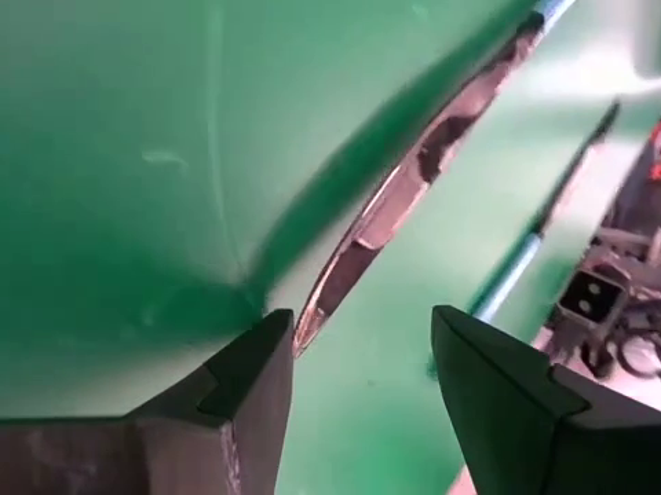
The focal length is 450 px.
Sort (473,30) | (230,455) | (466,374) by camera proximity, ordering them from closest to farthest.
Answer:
1. (230,455)
2. (466,374)
3. (473,30)

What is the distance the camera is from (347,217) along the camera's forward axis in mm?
127

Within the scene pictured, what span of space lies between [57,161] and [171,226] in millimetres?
23

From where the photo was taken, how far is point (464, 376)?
8.5 cm

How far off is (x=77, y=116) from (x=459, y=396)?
0.271ft

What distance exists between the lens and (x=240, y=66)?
8.2 cm

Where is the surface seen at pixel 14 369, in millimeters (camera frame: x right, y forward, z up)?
(-51, 70, -20)

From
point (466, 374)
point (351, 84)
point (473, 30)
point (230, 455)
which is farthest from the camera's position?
point (473, 30)

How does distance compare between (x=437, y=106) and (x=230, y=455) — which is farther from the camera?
(x=437, y=106)

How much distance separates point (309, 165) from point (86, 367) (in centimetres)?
6.3

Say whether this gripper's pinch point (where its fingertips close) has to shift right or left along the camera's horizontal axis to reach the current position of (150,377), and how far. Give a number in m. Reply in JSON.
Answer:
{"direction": "left", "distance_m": 0.046}

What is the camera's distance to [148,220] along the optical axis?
0.079 meters

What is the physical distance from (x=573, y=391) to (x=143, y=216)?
75mm

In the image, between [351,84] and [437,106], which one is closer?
[351,84]

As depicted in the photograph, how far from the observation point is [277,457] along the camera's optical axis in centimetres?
9.5

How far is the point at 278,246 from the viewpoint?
109 millimetres

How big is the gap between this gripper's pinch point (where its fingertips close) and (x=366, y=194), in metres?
0.042

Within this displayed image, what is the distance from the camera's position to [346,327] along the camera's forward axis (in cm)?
14.4

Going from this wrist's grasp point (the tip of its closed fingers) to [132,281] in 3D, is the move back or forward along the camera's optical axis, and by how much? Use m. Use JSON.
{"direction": "back", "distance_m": 0.028}

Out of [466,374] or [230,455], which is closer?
[230,455]

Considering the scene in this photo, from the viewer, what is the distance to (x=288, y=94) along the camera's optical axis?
0.307ft

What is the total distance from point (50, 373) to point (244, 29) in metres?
0.069

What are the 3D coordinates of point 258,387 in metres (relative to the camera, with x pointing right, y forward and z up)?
(-0.012, 0.071, -0.022)

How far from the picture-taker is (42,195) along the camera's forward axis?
0.064 metres

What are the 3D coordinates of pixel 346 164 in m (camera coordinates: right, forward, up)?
(0.004, 0.118, 0.022)

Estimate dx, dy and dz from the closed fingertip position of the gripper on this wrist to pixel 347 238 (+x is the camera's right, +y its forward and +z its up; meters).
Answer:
(-0.003, 0.012, 0.023)
